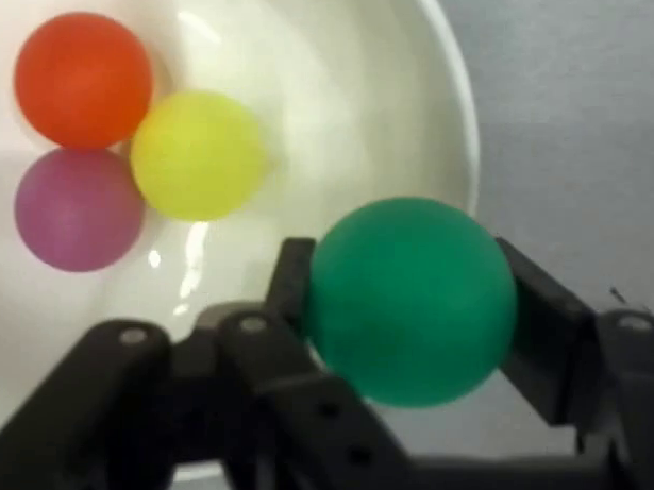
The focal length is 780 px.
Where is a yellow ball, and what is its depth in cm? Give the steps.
Pixel: (196, 157)
Edge pixels: (130, 155), (265, 155)
Span in pixels = 265 − 130 = 135 px
Actual span ≈ 3.8 cm
Depth = focal length × actual span ÷ span in pixels = 780 × 3.8 ÷ 135 = 22.0 cm
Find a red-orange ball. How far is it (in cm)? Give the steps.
Pixel: (83, 67)
Edge pixels: (14, 80), (151, 80)
Span in pixels = 151 − 14 = 137 px
Actual span ≈ 3.6 cm
Depth = focal length × actual span ÷ span in pixels = 780 × 3.6 ÷ 137 = 20.5 cm
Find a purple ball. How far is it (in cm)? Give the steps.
Pixel: (78, 200)
Edge pixels: (14, 210), (144, 210)
Span in pixels = 144 − 14 = 130 px
Actual span ≈ 3.8 cm
Depth = focal length × actual span ÷ span in pixels = 780 × 3.8 ÷ 130 = 22.8 cm
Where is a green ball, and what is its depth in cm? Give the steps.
Pixel: (408, 324)
Edge pixels: (309, 289), (515, 316)
Span in pixels = √((515 − 309)² + (316 − 289)²) = 208 px
Actual span ≈ 4.1 cm
Depth = focal length × actual span ÷ span in pixels = 780 × 4.1 ÷ 208 = 15.4 cm
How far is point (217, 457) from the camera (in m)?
0.12
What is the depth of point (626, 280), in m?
0.28
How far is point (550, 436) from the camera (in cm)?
30.7
